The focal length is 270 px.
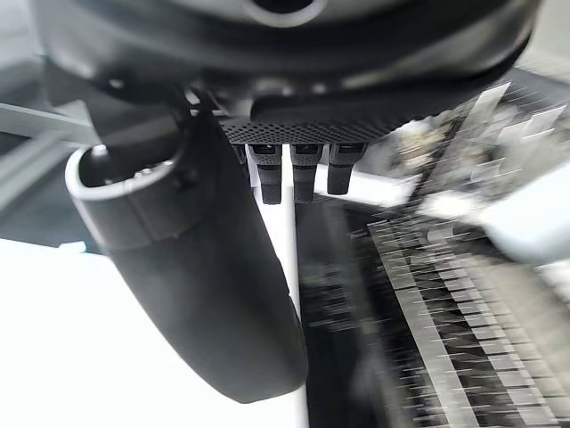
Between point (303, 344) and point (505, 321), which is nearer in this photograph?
point (303, 344)

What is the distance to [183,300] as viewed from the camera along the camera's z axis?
0.201 feet

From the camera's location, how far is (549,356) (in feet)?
1.25

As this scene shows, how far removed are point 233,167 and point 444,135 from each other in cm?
55.8

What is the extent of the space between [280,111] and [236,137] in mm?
30

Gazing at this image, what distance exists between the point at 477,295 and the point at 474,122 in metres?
0.30

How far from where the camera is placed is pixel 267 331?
0.07 meters

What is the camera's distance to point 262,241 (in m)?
0.07

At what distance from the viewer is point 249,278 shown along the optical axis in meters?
0.07

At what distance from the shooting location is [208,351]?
2.75 inches

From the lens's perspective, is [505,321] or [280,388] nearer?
[280,388]

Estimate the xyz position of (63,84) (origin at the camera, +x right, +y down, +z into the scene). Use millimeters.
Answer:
(-39, -23, 46)

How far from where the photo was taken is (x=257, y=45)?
4.2 centimetres

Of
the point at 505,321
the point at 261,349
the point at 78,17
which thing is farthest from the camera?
the point at 505,321

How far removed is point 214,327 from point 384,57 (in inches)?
2.66

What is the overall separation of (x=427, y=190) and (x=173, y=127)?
613 mm

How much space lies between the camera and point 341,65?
46 millimetres

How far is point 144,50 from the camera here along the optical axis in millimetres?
43

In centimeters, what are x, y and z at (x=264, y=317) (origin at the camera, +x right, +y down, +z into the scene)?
(-0.7, 2.7, 7.3)

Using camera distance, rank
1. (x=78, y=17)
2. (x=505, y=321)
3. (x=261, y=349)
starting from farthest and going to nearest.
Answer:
(x=505, y=321)
(x=261, y=349)
(x=78, y=17)

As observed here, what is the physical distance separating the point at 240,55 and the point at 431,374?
419 millimetres

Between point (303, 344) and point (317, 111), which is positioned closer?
point (317, 111)

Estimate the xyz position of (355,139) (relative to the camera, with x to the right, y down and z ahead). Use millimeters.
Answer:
(21, -24, 84)
